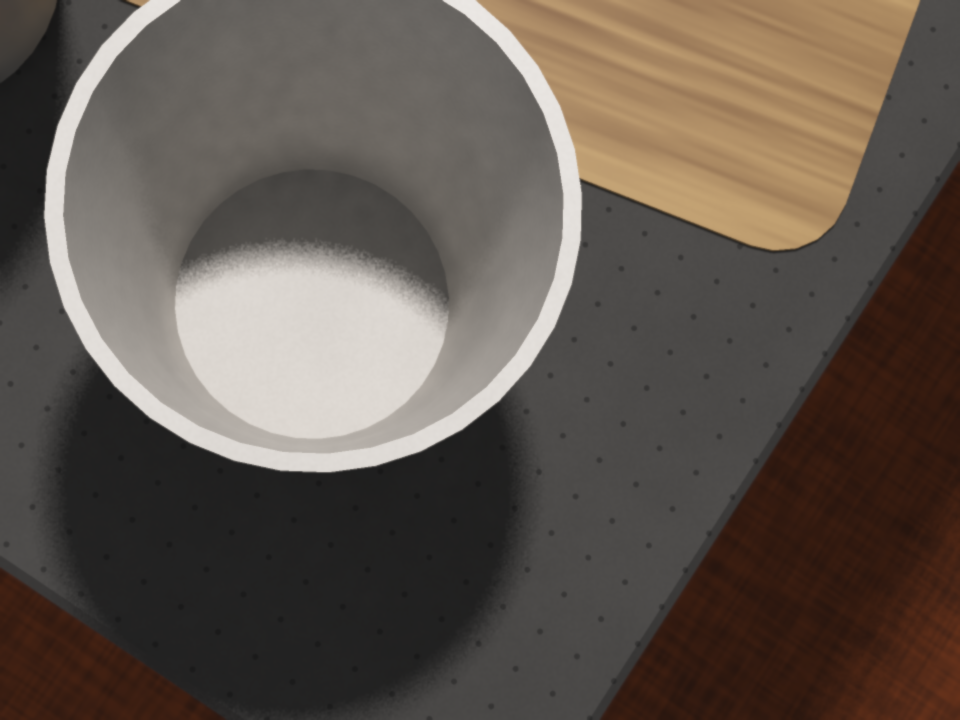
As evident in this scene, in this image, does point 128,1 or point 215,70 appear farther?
point 128,1

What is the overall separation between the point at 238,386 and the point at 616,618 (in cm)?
9.0

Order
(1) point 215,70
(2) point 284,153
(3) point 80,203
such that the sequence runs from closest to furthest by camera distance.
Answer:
1. (3) point 80,203
2. (1) point 215,70
3. (2) point 284,153

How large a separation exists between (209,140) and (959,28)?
16.5 cm

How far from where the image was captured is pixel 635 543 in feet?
1.615

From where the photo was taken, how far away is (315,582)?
1.596 feet

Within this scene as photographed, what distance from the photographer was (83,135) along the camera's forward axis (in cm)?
39.9

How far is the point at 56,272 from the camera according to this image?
391 millimetres

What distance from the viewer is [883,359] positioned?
1.403m

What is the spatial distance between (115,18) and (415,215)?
0.075 m

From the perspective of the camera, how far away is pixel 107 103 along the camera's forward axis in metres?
0.405

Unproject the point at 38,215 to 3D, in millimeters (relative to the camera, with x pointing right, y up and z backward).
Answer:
(-90, 30, -493)

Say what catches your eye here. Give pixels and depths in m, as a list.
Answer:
- cup (313, 222): 0.493 m

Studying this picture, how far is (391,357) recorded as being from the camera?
49.0 centimetres

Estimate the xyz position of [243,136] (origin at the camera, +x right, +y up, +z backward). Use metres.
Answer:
(-0.046, 0.043, -0.467)

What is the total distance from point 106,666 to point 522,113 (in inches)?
38.72

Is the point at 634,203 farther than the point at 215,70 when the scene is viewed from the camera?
Yes

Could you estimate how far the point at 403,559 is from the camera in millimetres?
488
